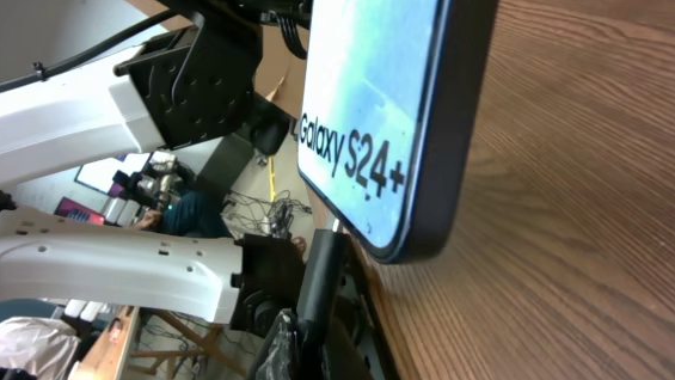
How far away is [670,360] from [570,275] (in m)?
0.075

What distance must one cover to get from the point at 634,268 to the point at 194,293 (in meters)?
0.325

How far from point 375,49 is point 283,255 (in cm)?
32.2

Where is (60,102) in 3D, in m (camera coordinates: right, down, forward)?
(-0.158, -0.050, 0.211)

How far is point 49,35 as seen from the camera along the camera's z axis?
124.39 inches

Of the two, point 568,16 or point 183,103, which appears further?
point 568,16

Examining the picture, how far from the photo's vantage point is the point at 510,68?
450 mm

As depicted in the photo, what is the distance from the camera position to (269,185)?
11.707ft

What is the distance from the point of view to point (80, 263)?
0.942 feet

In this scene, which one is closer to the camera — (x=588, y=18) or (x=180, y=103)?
(x=180, y=103)

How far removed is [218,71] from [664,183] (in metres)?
0.304

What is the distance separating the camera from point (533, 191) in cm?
35.1

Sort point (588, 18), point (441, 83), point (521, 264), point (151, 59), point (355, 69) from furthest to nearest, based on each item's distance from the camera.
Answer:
point (588, 18)
point (521, 264)
point (151, 59)
point (355, 69)
point (441, 83)

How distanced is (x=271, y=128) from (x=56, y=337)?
7.880 feet

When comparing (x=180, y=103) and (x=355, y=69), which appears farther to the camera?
(x=180, y=103)

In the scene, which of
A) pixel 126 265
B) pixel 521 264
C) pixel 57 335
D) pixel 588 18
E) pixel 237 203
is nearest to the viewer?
pixel 126 265

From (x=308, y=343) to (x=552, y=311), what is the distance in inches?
10.88

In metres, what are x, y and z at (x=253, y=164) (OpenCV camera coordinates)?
(-0.810, -0.247, 3.711)

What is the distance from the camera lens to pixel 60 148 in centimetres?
22.4

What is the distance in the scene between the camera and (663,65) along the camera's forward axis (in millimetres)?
314

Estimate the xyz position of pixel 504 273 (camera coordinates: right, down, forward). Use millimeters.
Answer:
(143, 71, 337)

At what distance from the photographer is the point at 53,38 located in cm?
317.3

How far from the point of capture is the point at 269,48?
793 mm
